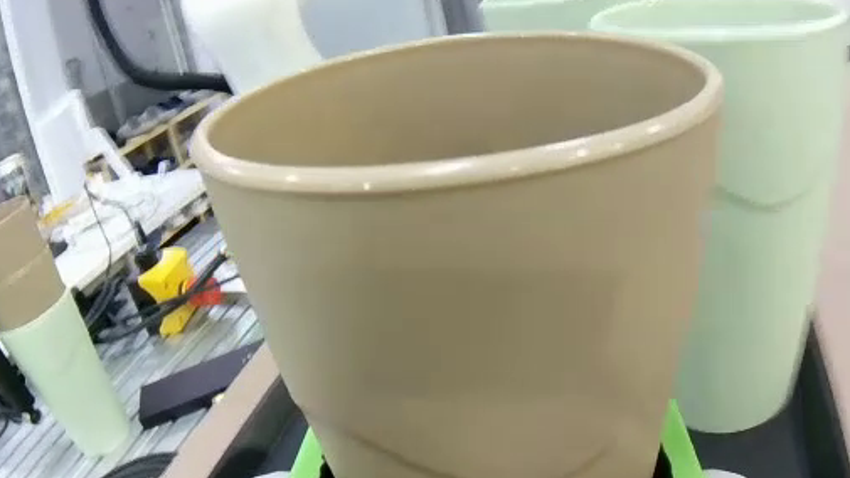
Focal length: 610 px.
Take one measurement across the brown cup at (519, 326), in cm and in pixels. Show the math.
Actual size ≈ 6.1 cm
Edges: (262, 322), (686, 329)
Size in pixels = √((686 - 262)² + (329 - 322)²) = 424 px
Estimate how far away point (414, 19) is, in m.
3.906
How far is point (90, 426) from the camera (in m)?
0.481
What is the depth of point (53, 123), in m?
0.694
